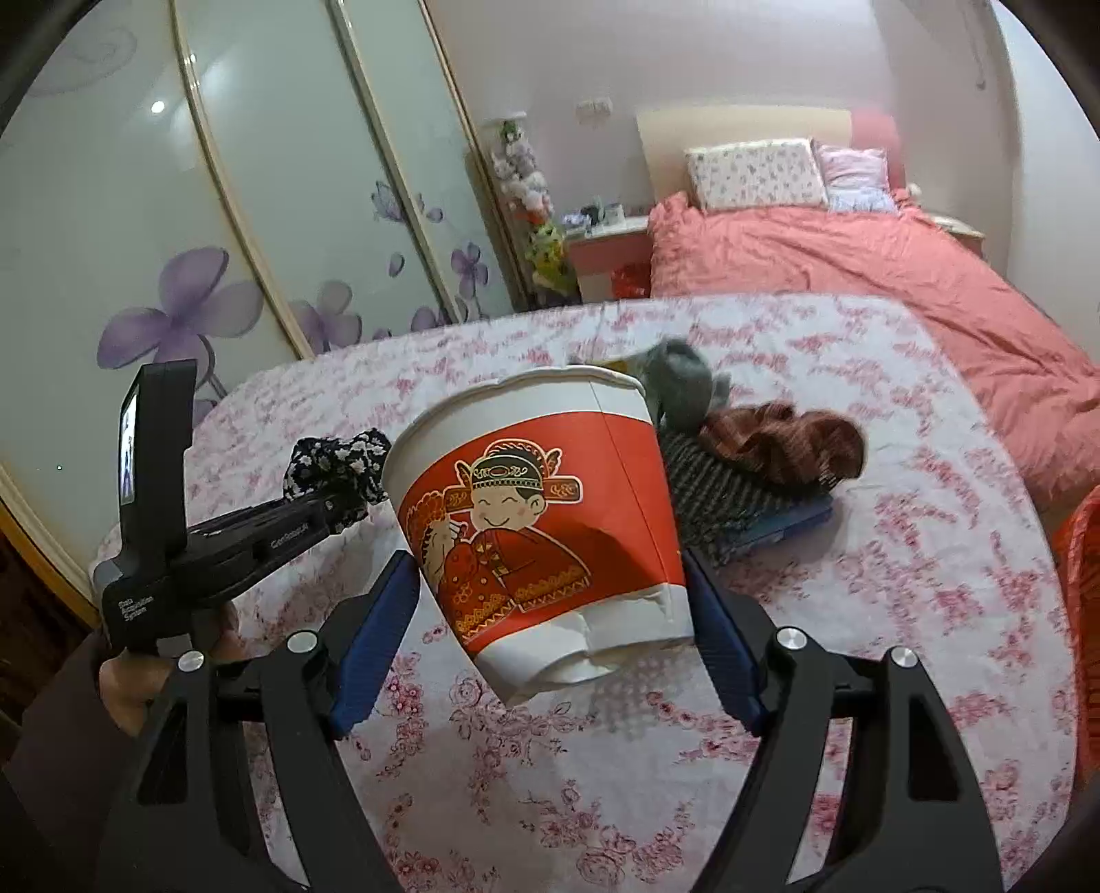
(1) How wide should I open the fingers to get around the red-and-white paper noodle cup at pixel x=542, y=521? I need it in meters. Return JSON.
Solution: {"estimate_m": 0.068}
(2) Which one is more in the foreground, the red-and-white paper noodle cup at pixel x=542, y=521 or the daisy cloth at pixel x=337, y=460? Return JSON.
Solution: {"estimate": "red-and-white paper noodle cup"}
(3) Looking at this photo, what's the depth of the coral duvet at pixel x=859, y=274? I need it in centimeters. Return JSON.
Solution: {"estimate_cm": 94.1}
